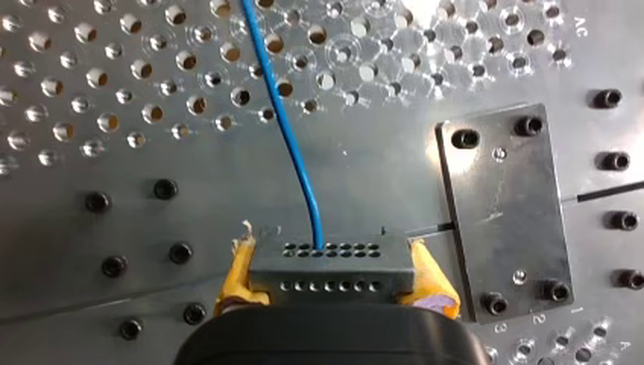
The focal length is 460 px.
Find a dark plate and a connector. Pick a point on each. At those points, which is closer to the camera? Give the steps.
Dark plate: at (505, 212), depth ≈ 21.9 cm
Connector: at (331, 271), depth ≈ 10.9 cm
Comparison: 10.9 < 21.9
Closer: connector
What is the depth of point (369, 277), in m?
0.109
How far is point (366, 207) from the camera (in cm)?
21.8
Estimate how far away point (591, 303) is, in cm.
23.0
